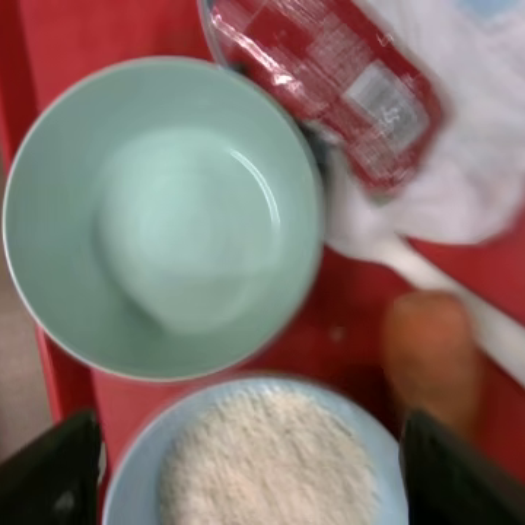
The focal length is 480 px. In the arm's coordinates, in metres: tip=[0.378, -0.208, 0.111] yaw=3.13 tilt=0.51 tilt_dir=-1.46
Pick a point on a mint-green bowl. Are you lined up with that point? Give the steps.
Mint-green bowl: pixel (164, 196)
Where the gripper would land: (268, 351)
Error right in the image ≈ -0.049 m
Error up in the image ≈ 0.069 m
Image right, in the arm's axes = (cos(yaw), sin(yaw)) = (cos(3.13), sin(3.13)) = (-1.000, 0.012)
Image up, in the arm's axes = (-sin(yaw), cos(yaw)) = (-0.012, -1.000)
Move = error right * image right + error up * image up = -0.049 * (-1.000, 0.012) + 0.069 * (-0.012, -1.000) = (0.048, -0.070) m
New position = tip + move = (0.378, -0.208) + (0.048, -0.070) = (0.426, -0.278) m
Distance to move = sqrt(0.048^2 + (-0.070)^2) = 0.085 m
Lined up (within 0.02 m)? 0.085 >= 0.02, so no
